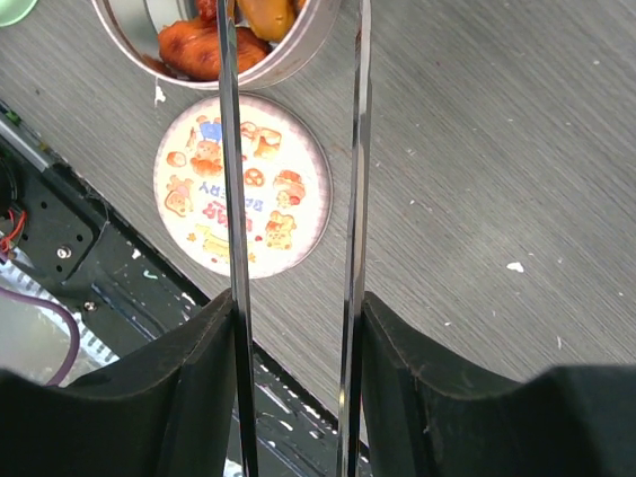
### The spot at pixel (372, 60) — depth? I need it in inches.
Approx. 11.1 inches

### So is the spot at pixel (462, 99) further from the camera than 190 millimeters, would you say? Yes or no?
Yes

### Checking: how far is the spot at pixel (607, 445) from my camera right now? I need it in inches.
Approx. 1.3 inches

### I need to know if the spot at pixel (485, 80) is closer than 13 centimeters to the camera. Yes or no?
No

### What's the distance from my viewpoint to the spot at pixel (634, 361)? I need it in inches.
Approx. 12.0 inches

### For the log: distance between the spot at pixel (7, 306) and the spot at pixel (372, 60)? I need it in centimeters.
Approx. 39.7 centimeters

